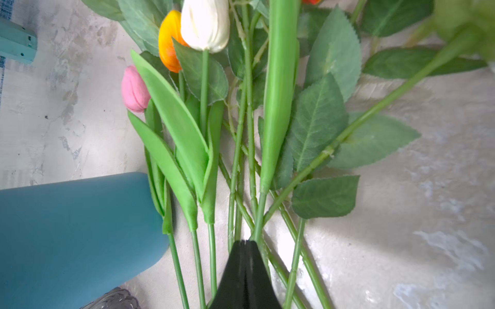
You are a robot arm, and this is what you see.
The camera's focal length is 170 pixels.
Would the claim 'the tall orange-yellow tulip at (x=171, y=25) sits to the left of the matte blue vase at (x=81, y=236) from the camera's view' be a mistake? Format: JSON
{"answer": "yes"}
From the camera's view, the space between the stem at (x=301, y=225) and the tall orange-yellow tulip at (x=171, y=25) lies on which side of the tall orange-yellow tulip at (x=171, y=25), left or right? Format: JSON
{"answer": "right"}
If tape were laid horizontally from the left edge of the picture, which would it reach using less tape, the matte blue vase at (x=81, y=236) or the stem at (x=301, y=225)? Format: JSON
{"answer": "the matte blue vase"}
